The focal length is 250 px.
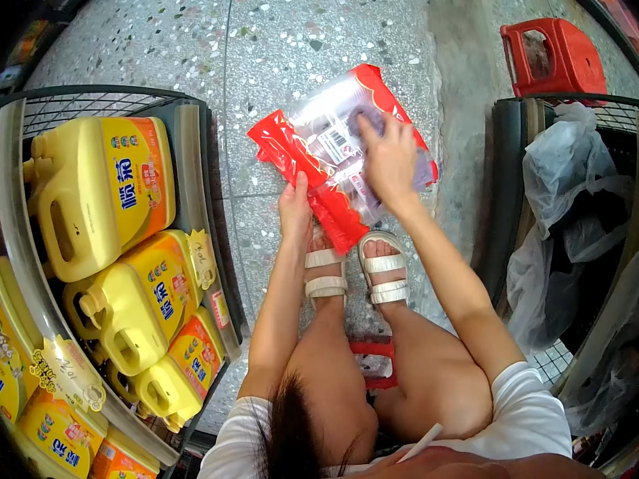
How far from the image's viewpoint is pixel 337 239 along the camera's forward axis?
0.472 meters

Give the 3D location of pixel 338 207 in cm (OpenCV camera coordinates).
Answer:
(3.3, -5.6, 42.7)

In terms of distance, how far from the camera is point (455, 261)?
1.022 ft

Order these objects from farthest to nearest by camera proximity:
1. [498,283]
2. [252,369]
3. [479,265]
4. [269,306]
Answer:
1. [479,265]
2. [498,283]
3. [269,306]
4. [252,369]

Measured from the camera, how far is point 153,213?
341mm

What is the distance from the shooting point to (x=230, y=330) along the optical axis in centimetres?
54.7

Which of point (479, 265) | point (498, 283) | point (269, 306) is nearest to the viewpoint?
point (269, 306)

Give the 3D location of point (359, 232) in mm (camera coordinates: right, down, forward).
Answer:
(73, -13, 445)

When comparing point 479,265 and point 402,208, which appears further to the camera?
point 479,265

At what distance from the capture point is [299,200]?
40.3 centimetres

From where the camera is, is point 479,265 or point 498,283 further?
point 479,265

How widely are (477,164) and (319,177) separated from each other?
16.02 inches

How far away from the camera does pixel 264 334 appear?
1.142 feet

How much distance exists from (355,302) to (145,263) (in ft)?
1.741

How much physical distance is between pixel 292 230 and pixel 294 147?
142 mm

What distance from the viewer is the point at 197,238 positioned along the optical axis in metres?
0.440

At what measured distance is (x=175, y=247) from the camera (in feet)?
1.283

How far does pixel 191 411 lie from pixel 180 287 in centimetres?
26.4

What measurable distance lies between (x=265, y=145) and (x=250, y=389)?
1.278 ft

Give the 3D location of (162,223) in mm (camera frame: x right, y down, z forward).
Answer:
(-280, -30, 370)

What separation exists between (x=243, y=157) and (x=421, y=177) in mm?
388

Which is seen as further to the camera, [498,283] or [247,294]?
[247,294]

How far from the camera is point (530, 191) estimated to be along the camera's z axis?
0.330m
